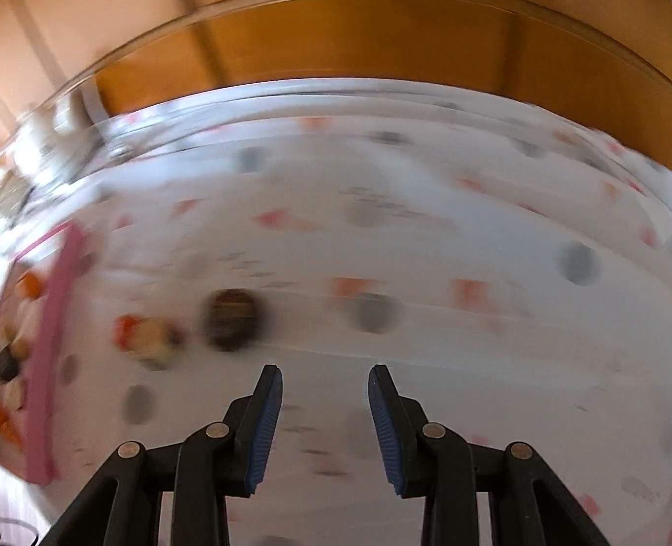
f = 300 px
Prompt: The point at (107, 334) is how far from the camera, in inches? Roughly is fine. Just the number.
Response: 8

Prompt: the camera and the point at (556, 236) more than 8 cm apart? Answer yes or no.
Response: Yes.

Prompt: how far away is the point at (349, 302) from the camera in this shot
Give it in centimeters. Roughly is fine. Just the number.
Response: 20

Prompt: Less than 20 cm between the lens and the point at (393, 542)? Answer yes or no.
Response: Yes.

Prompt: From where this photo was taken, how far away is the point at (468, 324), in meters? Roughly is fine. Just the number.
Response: 0.19

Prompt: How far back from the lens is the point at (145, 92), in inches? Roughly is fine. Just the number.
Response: 15

